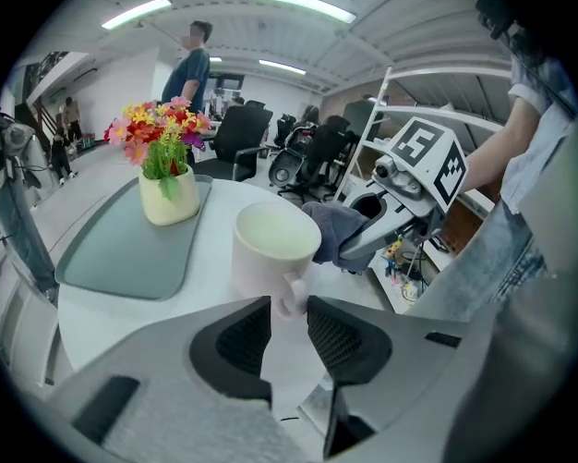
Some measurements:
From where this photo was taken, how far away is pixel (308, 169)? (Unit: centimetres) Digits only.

150

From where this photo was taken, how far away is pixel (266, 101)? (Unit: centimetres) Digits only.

299

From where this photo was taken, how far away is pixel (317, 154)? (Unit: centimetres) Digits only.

139

